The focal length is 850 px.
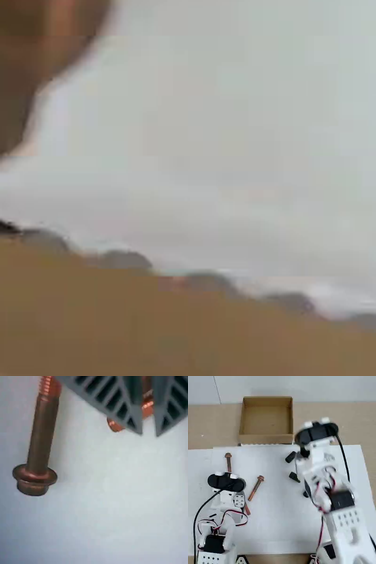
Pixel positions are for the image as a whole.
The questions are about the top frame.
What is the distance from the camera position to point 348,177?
296 millimetres

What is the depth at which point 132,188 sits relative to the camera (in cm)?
28.8

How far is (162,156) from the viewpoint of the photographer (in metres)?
0.293

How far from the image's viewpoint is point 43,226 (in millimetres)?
282

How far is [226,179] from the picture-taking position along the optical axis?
0.292m

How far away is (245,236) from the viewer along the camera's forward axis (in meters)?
0.285

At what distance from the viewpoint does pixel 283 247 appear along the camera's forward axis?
0.285 m

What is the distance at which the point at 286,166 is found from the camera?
11.64 inches
